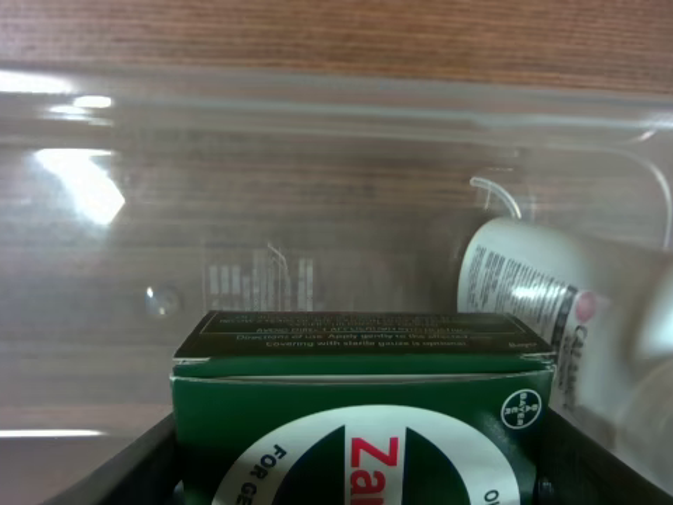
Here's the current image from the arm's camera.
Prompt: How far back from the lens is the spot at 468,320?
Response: 87 mm

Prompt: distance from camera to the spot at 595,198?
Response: 173 mm

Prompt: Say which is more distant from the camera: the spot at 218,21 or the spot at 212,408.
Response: The spot at 218,21

